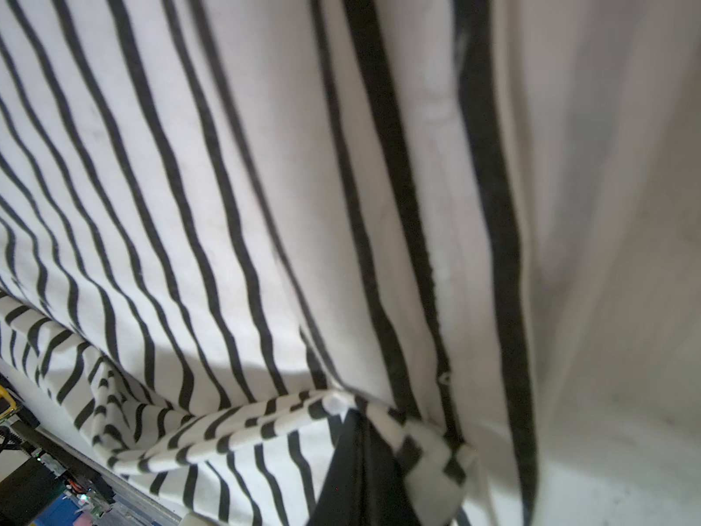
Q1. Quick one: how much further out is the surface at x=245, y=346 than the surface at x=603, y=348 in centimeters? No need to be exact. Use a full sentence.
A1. The depth of the surface at x=245, y=346 minus the depth of the surface at x=603, y=348 comes out to 5 centimeters.

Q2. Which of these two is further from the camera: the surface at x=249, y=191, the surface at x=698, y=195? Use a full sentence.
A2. Between the surface at x=698, y=195 and the surface at x=249, y=191, the one that lies farther from the camera is the surface at x=249, y=191.

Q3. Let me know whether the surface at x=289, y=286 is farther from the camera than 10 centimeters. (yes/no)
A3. No.

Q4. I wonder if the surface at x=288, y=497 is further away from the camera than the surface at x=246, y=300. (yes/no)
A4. Yes.

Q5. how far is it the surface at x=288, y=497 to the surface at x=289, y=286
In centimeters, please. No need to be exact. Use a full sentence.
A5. The actual distance between the surface at x=288, y=497 and the surface at x=289, y=286 is close to 11 centimeters.

